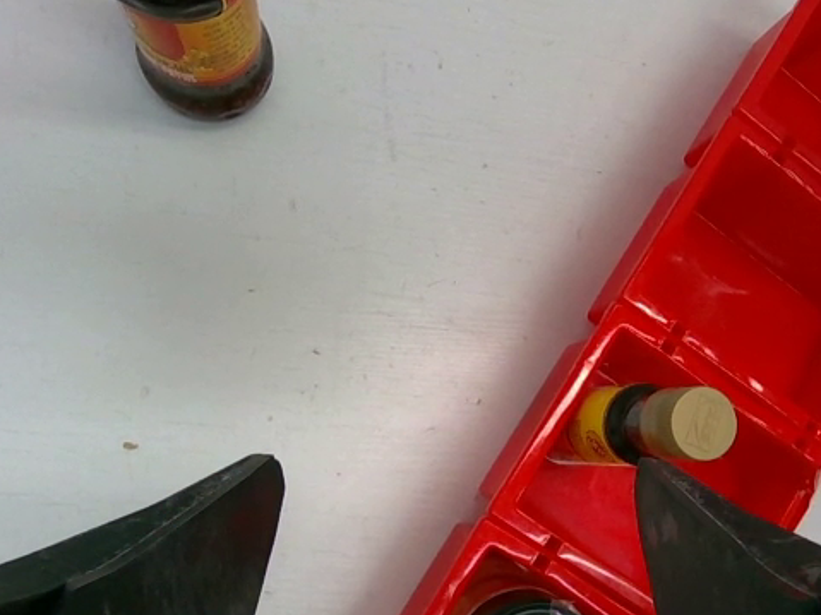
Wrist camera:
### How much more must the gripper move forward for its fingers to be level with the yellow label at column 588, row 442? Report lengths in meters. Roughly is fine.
0.10 m

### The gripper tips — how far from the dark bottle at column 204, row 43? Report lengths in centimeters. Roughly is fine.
24 cm

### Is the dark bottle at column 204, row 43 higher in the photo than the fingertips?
yes

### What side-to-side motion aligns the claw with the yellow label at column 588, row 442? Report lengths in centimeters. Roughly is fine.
6 cm right

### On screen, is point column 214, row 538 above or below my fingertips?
below

